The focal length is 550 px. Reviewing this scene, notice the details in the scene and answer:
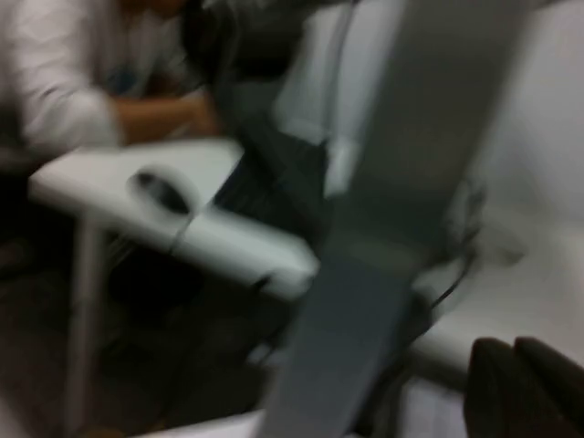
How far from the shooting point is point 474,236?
1.045 meters

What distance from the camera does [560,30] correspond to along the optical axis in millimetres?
970

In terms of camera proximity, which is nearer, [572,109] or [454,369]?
[454,369]

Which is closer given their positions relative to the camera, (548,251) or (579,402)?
(579,402)

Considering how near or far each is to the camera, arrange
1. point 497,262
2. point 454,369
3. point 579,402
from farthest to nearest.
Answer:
1. point 497,262
2. point 454,369
3. point 579,402

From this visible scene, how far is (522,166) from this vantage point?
1115mm

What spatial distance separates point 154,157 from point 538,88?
2.326ft

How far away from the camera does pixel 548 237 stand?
1134 mm

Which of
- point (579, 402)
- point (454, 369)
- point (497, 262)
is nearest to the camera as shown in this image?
point (579, 402)

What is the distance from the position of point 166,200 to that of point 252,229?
0.458 feet

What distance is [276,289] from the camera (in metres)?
0.747

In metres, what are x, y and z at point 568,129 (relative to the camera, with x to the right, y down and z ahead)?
(0.534, -0.181, 1.045)

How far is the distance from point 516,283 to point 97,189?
0.702 meters

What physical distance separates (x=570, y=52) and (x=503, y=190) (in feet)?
0.965

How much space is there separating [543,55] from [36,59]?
86.6 cm

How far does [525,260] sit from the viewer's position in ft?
3.364

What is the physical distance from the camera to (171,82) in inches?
44.67

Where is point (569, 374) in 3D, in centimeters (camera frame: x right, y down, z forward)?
(4.9, 2.6, 9.6)

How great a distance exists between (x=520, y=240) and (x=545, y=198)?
0.390 feet

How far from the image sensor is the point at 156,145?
98.4 cm

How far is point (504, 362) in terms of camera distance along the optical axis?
3.94 inches

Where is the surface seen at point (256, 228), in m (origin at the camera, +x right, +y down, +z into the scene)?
(-0.042, 0.005, 0.833)

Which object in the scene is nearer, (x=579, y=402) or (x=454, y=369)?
(x=579, y=402)
